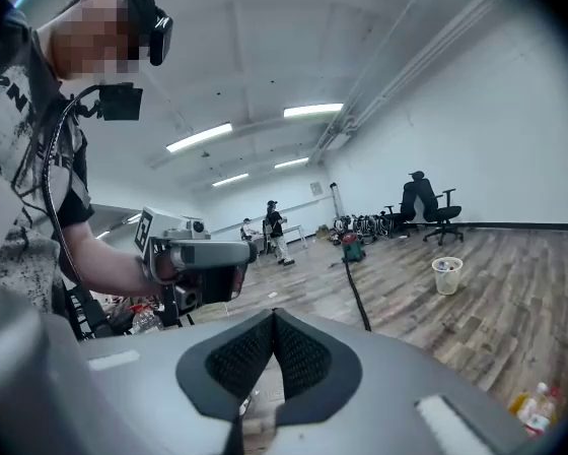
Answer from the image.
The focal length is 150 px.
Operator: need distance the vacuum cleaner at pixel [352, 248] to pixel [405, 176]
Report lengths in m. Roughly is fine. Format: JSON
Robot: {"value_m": 2.2}
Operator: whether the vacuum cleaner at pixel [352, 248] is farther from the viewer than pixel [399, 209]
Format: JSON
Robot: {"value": false}
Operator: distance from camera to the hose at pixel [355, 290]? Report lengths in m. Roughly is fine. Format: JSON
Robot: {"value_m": 1.5}
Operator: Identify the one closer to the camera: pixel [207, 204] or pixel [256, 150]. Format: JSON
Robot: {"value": "pixel [256, 150]"}
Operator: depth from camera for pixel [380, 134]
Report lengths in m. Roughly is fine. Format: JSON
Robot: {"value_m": 3.1}
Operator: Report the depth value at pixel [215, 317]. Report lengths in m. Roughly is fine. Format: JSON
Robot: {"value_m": 1.7}
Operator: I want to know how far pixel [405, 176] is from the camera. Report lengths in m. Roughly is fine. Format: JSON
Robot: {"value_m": 2.9}
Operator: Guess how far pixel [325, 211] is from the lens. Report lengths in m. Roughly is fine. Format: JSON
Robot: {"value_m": 6.4}
